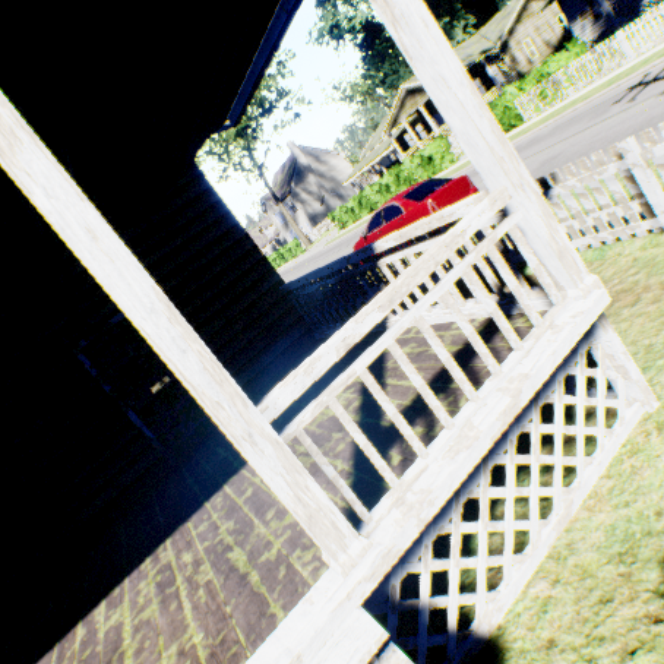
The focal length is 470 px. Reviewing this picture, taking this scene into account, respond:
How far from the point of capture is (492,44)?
120ft

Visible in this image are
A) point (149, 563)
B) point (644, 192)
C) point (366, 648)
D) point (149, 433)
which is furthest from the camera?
point (149, 433)

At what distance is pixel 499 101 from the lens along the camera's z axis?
906 inches

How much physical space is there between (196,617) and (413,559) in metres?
1.59

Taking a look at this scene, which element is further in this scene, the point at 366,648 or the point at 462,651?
the point at 462,651

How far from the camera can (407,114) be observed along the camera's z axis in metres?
40.7

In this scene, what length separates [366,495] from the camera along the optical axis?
3.23 metres

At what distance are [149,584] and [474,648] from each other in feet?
8.97

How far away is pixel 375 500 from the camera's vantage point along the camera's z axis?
311 cm

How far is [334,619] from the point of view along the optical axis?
2403mm

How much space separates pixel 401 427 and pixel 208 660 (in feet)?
5.89

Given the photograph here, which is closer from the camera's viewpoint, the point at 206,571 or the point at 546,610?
the point at 546,610

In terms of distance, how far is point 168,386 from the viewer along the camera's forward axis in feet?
22.9

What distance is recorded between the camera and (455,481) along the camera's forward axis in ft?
9.12

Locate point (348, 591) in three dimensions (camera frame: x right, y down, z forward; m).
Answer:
(0.08, 1.33, 2.45)

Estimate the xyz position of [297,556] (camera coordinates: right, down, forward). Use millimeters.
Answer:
(-239, 1477, 3112)

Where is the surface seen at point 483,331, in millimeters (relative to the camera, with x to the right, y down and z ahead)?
(1324, -12, 4255)

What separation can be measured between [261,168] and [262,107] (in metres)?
6.80

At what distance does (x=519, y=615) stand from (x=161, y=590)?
2.75 meters

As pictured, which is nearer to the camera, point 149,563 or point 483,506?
point 483,506

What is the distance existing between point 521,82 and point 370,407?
2277cm

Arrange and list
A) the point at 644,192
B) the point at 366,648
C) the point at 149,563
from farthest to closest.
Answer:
the point at 644,192 > the point at 149,563 > the point at 366,648

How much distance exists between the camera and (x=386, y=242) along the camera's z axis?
4.80m
